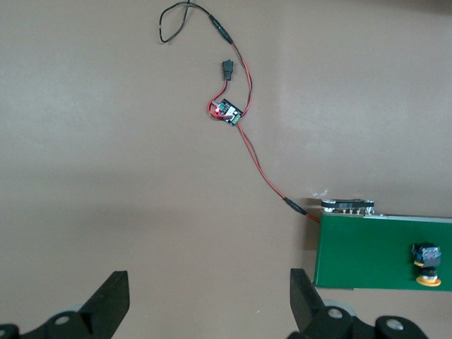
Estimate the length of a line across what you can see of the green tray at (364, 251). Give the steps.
Physical size ≈ 15.1 cm
Edges: (382, 288), (386, 215)
Size in pixels = sqrt((386 - 382)^2 + (288 - 215)^2) = 73 px
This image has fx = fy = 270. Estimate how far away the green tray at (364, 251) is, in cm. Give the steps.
Depth = focal length * physical size / size in pixels = 270 * 15.1 / 73 = 55.8 cm
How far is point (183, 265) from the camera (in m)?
0.597
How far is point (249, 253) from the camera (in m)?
0.603
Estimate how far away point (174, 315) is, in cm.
61.0
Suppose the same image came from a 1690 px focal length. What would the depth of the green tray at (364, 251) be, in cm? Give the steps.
Depth = focal length * physical size / size in pixels = 1690 * 15.1 / 73 = 349.6 cm
